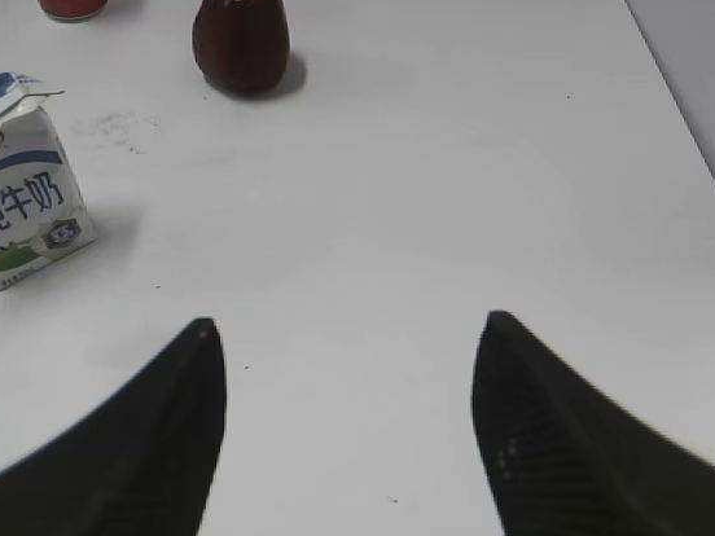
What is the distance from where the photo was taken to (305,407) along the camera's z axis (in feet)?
1.094

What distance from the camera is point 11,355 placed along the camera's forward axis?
35.7 cm

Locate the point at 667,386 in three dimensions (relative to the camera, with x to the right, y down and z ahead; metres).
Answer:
(0.158, 0.060, 0.330)

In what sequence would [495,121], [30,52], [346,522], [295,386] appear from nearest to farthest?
1. [346,522]
2. [295,386]
3. [495,121]
4. [30,52]

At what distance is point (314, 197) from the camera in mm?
415

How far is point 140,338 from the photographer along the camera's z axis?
35.9cm

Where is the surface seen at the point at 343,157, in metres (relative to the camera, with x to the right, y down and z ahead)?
(-0.009, -0.077, 0.437)

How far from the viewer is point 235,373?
34.8cm

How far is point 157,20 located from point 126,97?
0.339ft

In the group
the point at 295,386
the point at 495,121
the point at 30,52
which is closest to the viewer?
the point at 295,386

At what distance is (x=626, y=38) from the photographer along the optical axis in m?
0.517

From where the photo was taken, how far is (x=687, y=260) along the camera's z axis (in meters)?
0.374

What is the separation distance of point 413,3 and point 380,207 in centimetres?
24.4

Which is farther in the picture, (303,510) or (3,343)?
(3,343)

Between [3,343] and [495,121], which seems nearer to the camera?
[3,343]

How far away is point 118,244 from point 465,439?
23.8 cm

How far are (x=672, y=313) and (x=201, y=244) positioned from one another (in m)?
0.277

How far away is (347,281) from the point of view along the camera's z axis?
1.233 ft

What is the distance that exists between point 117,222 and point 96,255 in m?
0.027

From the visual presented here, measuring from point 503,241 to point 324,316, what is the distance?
120 millimetres

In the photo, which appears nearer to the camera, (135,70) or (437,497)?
(437,497)

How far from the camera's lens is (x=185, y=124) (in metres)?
0.460

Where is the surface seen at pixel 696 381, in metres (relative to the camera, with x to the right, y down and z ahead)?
(0.173, 0.058, 0.331)
